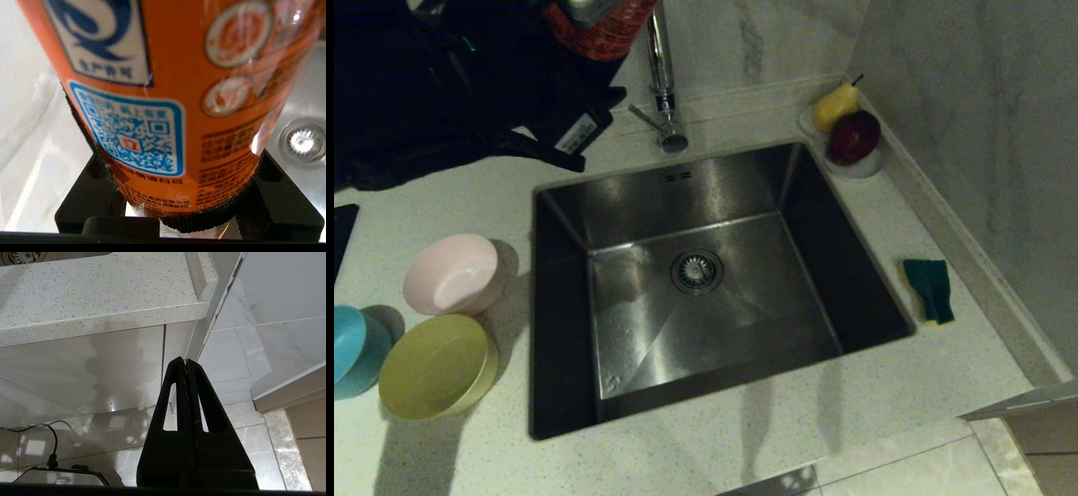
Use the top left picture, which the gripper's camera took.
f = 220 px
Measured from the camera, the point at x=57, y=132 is 15 inches away.
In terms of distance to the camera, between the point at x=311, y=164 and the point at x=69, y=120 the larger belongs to the point at x=311, y=164.
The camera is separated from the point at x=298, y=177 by 20 inches.
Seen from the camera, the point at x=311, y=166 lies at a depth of 20 inches.
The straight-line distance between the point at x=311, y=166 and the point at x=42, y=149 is 22 inches.
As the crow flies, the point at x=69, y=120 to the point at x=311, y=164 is 20 inches.
